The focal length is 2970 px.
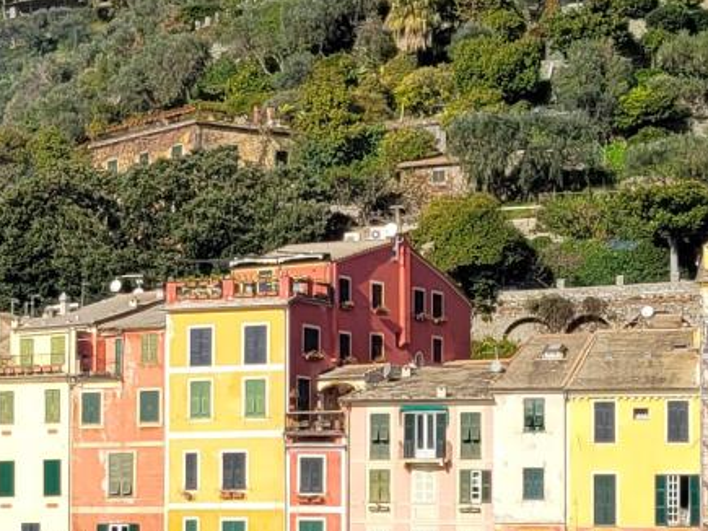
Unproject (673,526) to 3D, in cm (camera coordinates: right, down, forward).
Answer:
(757, 627, 7313)

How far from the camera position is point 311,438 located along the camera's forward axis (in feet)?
252

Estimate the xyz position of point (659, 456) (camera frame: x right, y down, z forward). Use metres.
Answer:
(7.28, 4.61, 73.35)

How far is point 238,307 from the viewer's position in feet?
255

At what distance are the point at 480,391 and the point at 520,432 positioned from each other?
162 centimetres

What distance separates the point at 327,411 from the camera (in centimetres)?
7734

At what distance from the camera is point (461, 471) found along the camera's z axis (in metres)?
75.0

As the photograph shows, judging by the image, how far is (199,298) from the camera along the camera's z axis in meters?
79.0

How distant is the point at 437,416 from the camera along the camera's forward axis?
247 ft

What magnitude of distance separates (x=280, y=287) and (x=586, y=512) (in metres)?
10.3

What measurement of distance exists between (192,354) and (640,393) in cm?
1212

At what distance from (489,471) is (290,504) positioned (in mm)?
5465

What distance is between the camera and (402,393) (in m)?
76.0

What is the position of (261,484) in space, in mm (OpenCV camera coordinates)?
(-2391, 5647, 77093)

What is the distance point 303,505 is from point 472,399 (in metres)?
5.34

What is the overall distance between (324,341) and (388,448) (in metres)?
4.62

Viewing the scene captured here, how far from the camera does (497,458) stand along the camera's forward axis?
74.5 metres

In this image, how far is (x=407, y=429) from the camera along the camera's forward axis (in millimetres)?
75792
